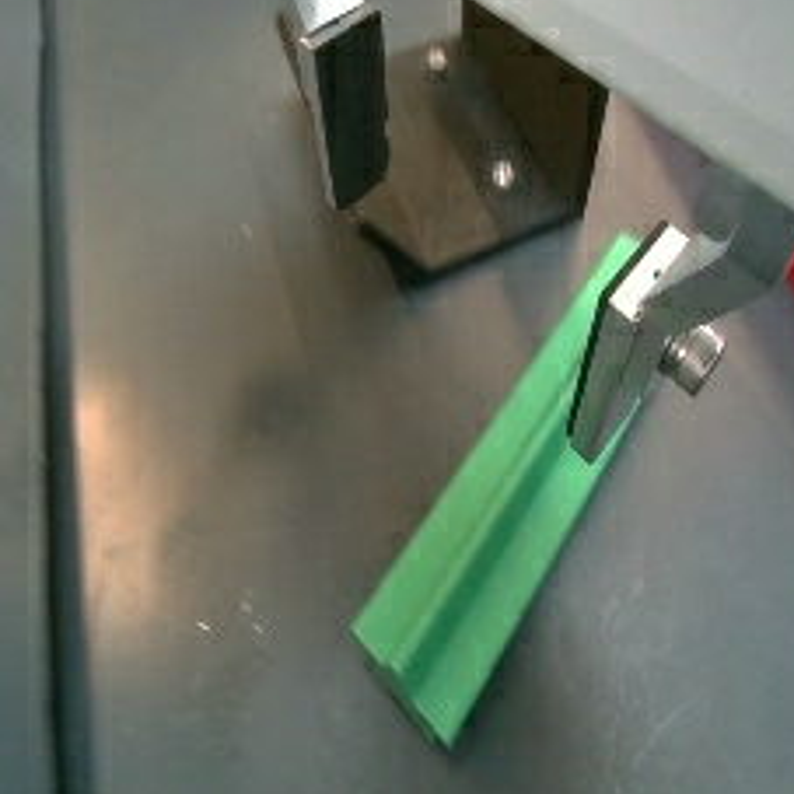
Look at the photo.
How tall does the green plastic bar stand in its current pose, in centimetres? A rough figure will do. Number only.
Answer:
3
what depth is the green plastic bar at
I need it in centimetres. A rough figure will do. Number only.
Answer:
14
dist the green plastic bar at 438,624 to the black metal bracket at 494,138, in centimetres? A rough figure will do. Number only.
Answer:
18
